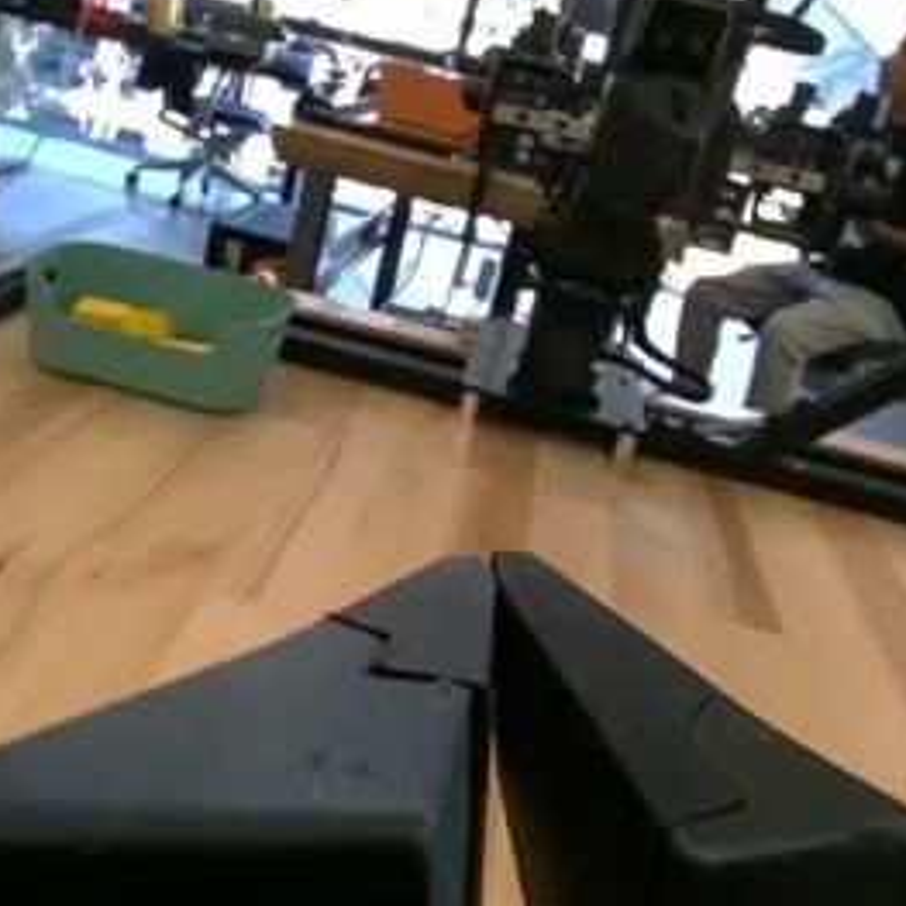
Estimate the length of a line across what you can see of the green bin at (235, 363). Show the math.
True span ≈ 15.0 cm
Edge pixels: (28, 295), (279, 357)
Span in the image = √((279 − 28)² + (357 − 295)²) = 259 px
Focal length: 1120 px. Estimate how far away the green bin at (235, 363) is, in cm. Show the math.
Distance = focal length × true span ÷ span in the image = 1120 × 15.0 ÷ 259 = 64.9 cm
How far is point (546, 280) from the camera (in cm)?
74.1
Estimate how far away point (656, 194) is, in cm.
53.4
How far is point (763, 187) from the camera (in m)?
0.59
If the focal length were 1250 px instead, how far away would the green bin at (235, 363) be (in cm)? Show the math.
Distance = focal length × true span ÷ span in the image = 1250 × 15.0 ÷ 259 = 72.4 cm
